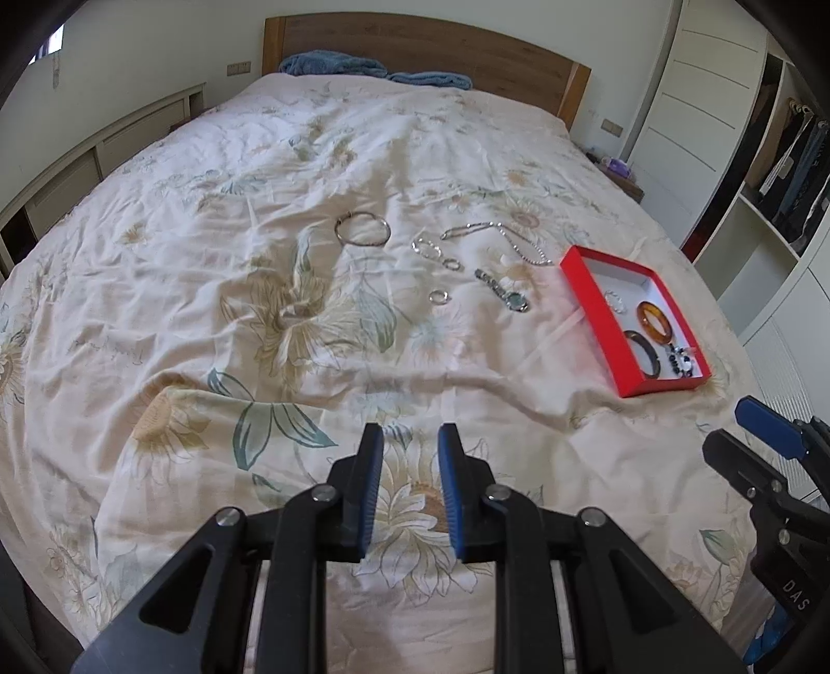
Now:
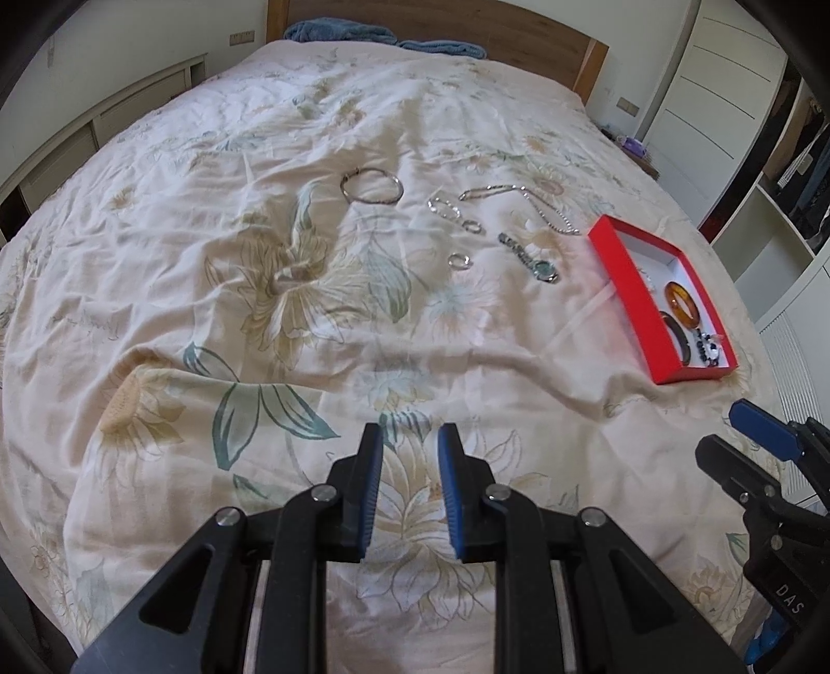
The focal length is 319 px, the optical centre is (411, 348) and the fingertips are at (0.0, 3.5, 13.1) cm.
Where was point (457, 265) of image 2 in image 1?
[437, 300]
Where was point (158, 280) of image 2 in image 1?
[178, 314]
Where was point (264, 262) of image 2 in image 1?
[270, 300]
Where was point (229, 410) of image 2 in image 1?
[247, 424]
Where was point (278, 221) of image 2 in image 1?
[281, 264]
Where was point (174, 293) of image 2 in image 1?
[193, 326]
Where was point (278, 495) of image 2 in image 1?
[289, 490]
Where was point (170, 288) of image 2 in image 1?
[189, 321]
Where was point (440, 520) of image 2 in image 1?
[419, 511]
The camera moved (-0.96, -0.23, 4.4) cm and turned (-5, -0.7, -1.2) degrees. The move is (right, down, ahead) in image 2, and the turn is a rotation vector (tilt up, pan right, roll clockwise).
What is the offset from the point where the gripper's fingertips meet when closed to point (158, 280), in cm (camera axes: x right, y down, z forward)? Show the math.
Same point in image 1: (178, 314)
Lens distortion: too large to triangulate
Depth by eye ≈ 19.6 cm
Right of the camera ≈ -20.6 cm
Down from the camera ≈ -5.6 cm
From the fingertips = (right, down, depth) − fingertips = (-20.6, -5.6, 19.6) − (0.0, 3.5, 13.1) = (-20.6, -9.1, 6.5) cm
Between the fingers? no
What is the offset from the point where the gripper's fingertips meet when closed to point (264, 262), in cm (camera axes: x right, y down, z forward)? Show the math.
Same point in image 1: (270, 300)
Lens distortion: too large to triangulate
Depth by eye ≈ 23.2 cm
Right of the camera ≈ -11.9 cm
Down from the camera ≈ -7.0 cm
From the fingertips = (right, down, depth) − fingertips = (-11.9, -7.0, 23.2) − (0.0, 3.5, 13.1) = (-11.9, -10.5, 10.1) cm
Between the fingers? no
